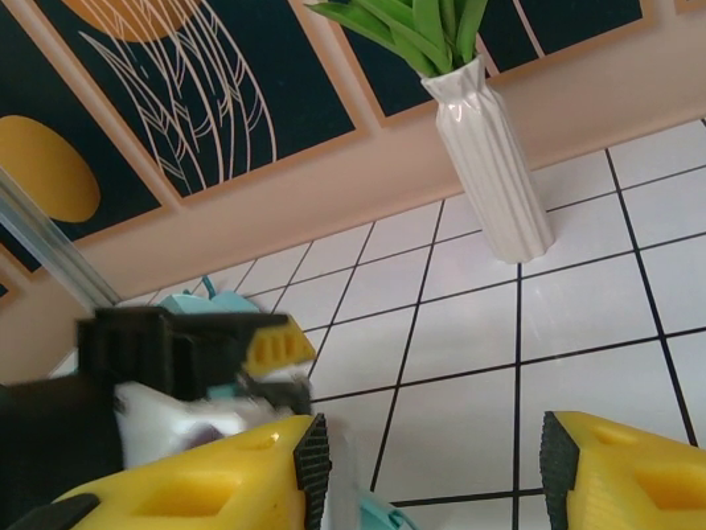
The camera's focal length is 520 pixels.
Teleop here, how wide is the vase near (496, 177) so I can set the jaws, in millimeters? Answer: 58mm.
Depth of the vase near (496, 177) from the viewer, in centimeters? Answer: 42.9cm.
